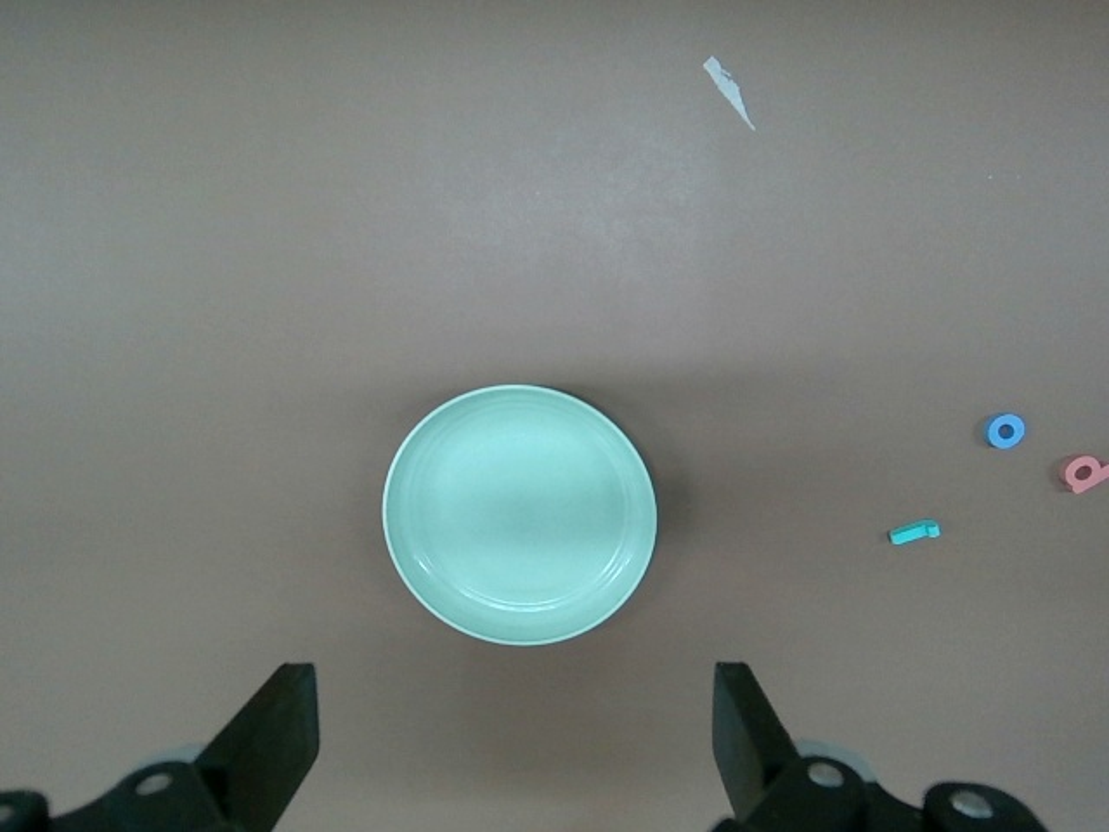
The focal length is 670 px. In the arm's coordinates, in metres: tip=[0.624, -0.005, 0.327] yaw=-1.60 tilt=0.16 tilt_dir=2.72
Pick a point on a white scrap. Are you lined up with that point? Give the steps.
White scrap: at (718, 73)
Where the gripper would land: (572, 406)
Offset right in the picture ≈ 0.099 m
Offset up in the picture ≈ 0.219 m
Picture right, in the arm's axes = (cos(yaw), sin(yaw)) = (cos(-1.60), sin(-1.60)) = (-0.029, -1.000)
Picture up, in the arm's axes = (-sin(yaw), cos(yaw)) = (1.000, -0.029)
Move = offset right × picture right + offset up × picture up = 0.099 × (-0.029, -1.000) + 0.219 × (1.000, -0.029) = (0.216, -0.105) m
Goal = tip + move = (0.624, -0.005) + (0.216, -0.105) = (0.840, -0.110) m
Length of the move = √(0.216² + (-0.105)²) = 0.240 m
Lined up (within 0.02 m)? 0.240 ≥ 0.02, so no
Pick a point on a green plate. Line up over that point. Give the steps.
Green plate: at (517, 507)
Where the gripper would land: (572, 406)
Offset right in the picture ≈ -0.043 m
Offset up in the picture ≈ -0.079 m
Picture right, in the arm's axes = (cos(yaw), sin(yaw)) = (cos(-1.60), sin(-1.60)) = (-0.029, -1.000)
Picture up, in the arm's axes = (-sin(yaw), cos(yaw)) = (1.000, -0.029)
Move = offset right × picture right + offset up × picture up = -0.043 × (-0.029, -1.000) + (-0.079) × (1.000, -0.029) = (-0.078, 0.045) m
Goal = tip + move = (0.624, -0.005) + (-0.078, 0.045) = (0.546, 0.040) m
Length of the move = √((-0.078)² + 0.045²) = 0.090 m
Lined up to begin with (within 0.02 m)? 0.090 ≥ 0.02, so no
